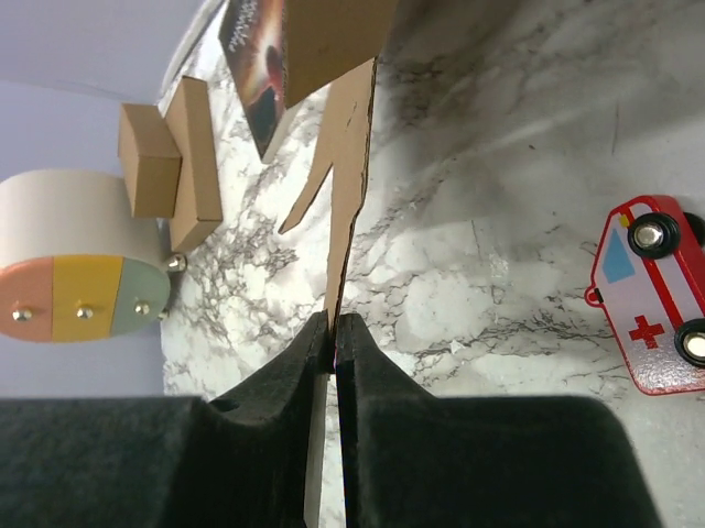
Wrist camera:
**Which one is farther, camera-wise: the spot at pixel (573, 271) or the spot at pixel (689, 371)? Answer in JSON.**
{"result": "spot at pixel (573, 271)"}

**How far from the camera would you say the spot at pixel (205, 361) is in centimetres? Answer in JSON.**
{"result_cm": 61.6}

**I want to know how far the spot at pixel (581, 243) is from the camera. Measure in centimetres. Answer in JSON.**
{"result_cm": 19.3}

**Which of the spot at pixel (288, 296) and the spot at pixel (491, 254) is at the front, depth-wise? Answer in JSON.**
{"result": "spot at pixel (491, 254)"}

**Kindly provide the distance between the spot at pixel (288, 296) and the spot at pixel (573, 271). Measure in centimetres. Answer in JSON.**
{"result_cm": 27.2}

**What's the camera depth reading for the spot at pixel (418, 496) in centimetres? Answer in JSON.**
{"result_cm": 3.0}

